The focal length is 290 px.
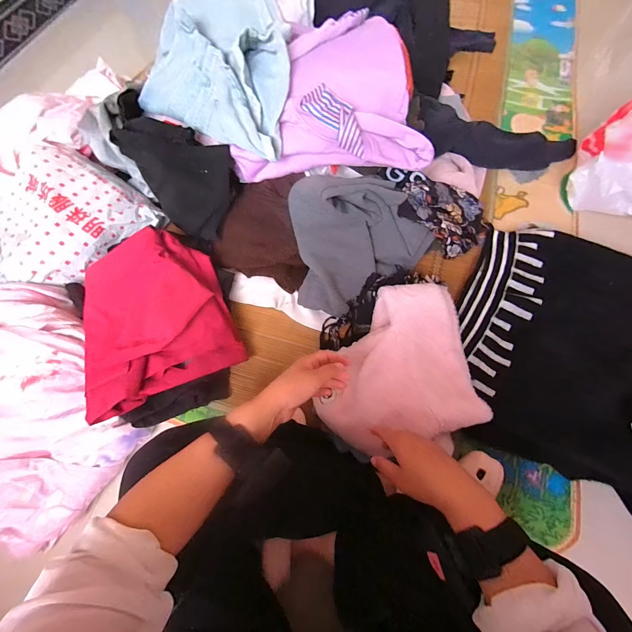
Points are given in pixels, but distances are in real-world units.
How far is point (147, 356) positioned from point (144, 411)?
9.6 centimetres

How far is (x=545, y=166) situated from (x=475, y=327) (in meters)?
0.521

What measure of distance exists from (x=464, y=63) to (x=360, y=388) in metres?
1.094

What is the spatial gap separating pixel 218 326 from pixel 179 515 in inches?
13.49

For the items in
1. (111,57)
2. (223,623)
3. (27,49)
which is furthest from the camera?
(111,57)

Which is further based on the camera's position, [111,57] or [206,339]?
[111,57]

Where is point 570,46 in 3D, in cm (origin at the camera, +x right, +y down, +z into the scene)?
(81.7, -86.5, 94.4)

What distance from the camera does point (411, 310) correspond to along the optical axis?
518 mm

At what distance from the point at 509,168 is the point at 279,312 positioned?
70.6cm

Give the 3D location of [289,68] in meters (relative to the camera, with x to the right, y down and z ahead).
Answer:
(-0.048, -0.448, 0.532)

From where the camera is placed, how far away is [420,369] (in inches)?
18.76

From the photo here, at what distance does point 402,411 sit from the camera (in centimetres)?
44.4

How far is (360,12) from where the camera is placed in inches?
22.03

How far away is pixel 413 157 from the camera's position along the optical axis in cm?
56.0

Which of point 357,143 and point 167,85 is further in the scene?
point 167,85

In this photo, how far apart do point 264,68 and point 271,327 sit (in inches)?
19.62

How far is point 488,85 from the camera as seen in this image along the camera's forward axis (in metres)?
0.896

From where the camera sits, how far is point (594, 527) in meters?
0.529

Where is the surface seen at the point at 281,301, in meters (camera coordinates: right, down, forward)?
(-0.076, -0.032, 0.655)

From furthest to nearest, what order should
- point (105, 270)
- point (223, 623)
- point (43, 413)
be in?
point (105, 270)
point (43, 413)
point (223, 623)

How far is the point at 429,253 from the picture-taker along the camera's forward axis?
2.257ft

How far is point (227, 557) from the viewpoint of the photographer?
1.240 feet

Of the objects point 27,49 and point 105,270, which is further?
point 27,49
